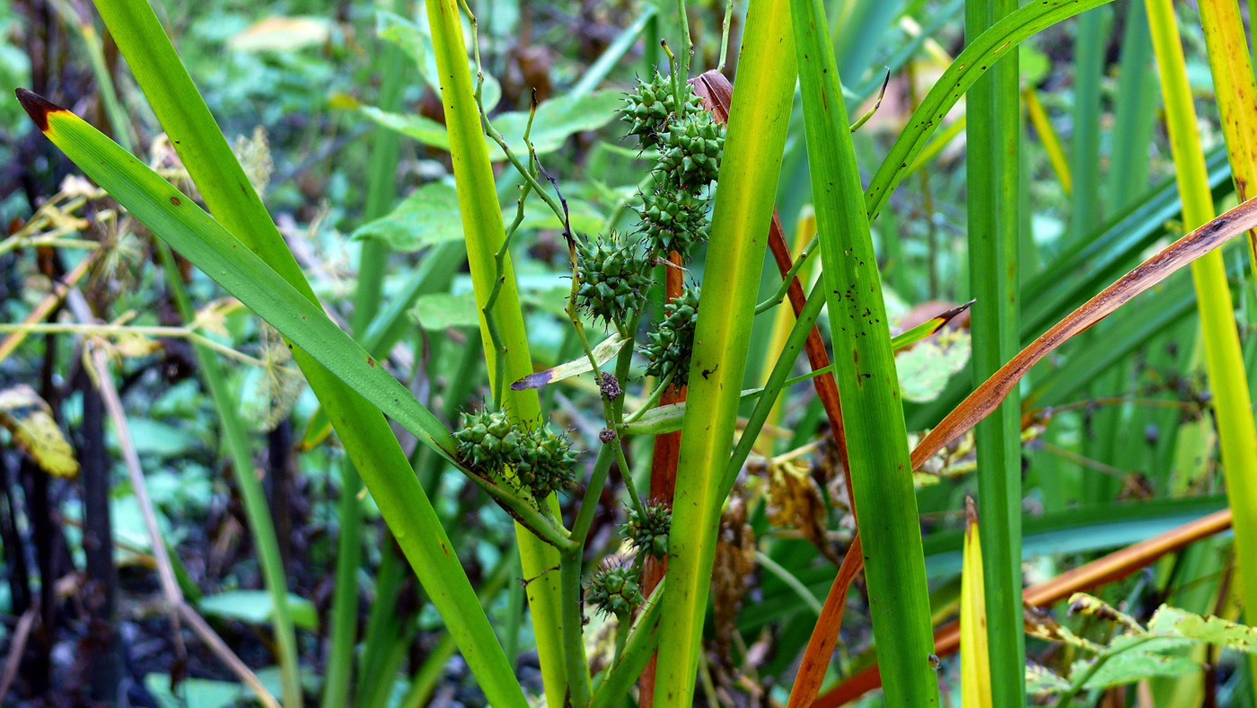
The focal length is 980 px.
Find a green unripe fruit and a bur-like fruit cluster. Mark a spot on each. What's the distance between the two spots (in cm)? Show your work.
Green unripe fruit: at (674, 339), depth ≈ 26.2 cm
Bur-like fruit cluster: at (675, 163), depth ≈ 24.9 cm
Offset in the image plane ≈ 4.4 cm
Depth offset = 26.2 - 24.9 = 1.3 cm
Distance = sqrt(offset in the image plane^2 + depth offset^2) = sqrt(4.4^2 + 1.3^2) = 4.6 cm
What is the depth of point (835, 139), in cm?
23.1
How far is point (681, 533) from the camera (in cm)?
25.8
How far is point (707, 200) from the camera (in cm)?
25.6
